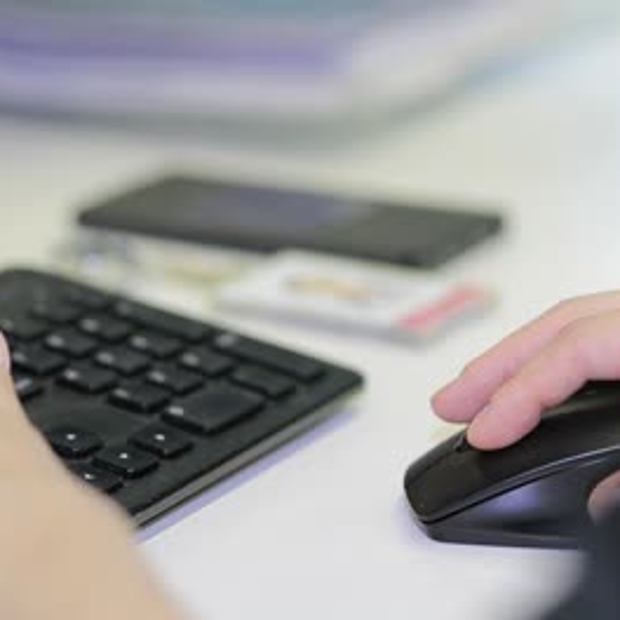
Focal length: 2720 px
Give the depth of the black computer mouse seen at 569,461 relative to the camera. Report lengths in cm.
71.6
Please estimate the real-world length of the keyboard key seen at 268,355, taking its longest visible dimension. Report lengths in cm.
3.2
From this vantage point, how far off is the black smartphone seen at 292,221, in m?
0.948
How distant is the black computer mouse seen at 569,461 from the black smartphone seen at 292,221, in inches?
10.0
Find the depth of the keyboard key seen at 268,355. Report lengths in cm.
80.3
